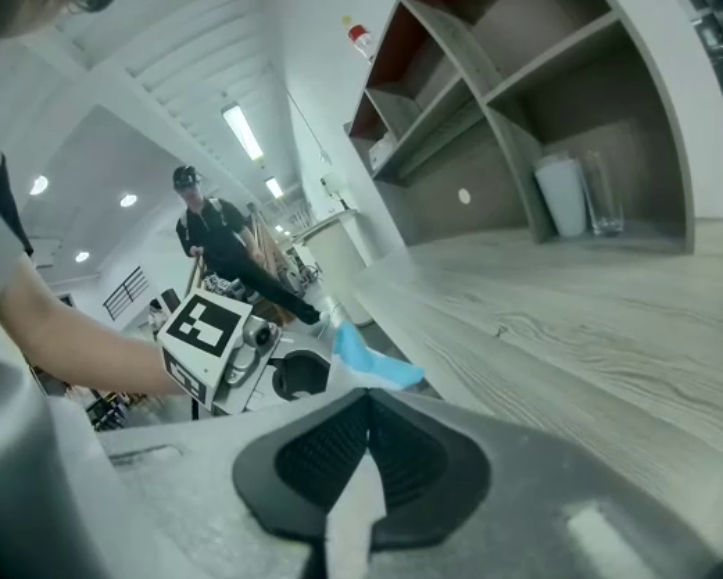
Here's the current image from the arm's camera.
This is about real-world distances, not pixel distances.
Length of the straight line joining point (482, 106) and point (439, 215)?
Estimated: 20.7 inches.
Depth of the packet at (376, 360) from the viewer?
6.4 inches from the camera.
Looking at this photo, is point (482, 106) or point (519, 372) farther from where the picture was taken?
Point (482, 106).
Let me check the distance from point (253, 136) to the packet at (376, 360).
Somewhere around 117.5 inches.
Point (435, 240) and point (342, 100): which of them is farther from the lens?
My answer is point (342, 100).
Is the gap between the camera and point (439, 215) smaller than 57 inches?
yes
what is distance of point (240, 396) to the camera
It's about 6.5 inches away.
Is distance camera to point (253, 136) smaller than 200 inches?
yes
